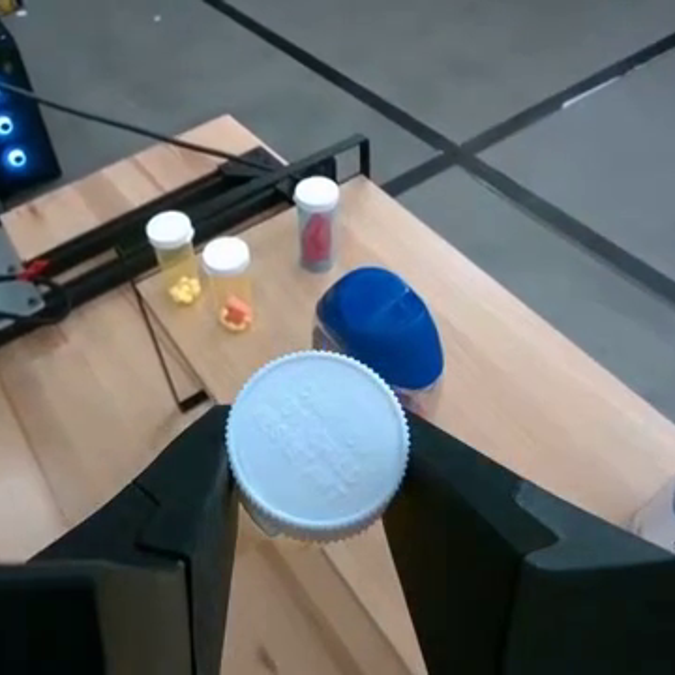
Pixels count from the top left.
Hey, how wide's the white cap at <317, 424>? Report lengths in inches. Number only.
1.0
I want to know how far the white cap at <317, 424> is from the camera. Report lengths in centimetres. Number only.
9.0
